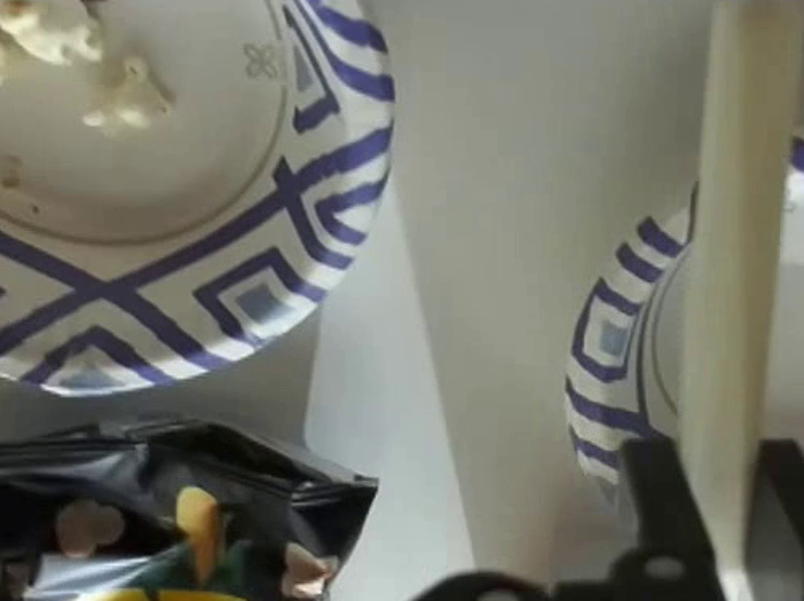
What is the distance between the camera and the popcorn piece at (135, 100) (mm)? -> In this image, the depth of the popcorn piece at (135, 100) is roughly 287 mm.
